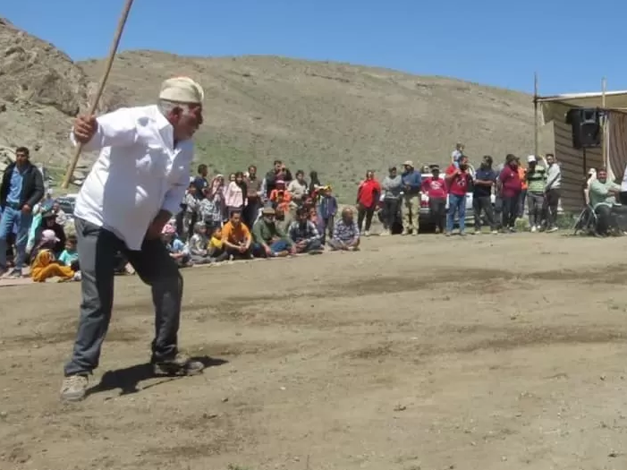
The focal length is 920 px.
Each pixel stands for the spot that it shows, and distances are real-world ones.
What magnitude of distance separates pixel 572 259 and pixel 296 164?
38042 millimetres

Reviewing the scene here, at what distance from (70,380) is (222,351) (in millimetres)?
1359

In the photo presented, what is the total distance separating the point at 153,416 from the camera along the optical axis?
483 cm

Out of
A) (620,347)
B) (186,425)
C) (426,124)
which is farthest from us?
(426,124)

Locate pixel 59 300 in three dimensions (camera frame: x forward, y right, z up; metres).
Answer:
(9.64, -2.56, -0.65)

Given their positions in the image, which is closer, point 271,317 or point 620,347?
point 620,347

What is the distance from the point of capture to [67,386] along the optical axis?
17.3 ft

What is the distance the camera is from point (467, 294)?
858 cm

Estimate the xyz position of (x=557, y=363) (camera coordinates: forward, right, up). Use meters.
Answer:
(5.43, 1.45, -0.76)

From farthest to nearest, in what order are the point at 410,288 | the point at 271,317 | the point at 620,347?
the point at 410,288 → the point at 271,317 → the point at 620,347

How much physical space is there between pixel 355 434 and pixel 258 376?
1.39 meters

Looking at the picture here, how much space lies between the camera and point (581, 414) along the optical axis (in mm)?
4314

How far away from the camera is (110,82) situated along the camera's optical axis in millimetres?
53595

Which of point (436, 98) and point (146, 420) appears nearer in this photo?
point (146, 420)

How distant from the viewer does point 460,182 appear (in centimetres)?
1755

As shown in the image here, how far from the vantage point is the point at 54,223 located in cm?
1270

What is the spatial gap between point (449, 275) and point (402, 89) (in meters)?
68.1

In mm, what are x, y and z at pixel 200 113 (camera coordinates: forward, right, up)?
(5592, -674, 734)

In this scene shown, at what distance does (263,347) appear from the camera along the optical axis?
647 centimetres

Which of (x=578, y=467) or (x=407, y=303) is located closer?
(x=578, y=467)

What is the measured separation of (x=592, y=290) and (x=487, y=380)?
3.63 metres

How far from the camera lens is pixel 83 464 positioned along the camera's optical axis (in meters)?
4.13

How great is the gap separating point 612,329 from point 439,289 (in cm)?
285
